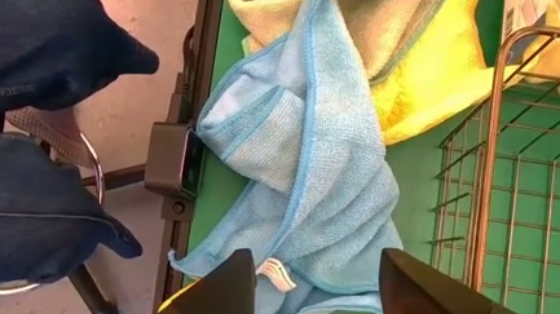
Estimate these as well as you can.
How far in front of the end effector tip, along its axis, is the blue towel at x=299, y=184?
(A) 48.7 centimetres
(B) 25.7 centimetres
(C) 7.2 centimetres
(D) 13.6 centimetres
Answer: D
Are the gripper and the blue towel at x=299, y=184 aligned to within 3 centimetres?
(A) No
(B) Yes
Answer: B
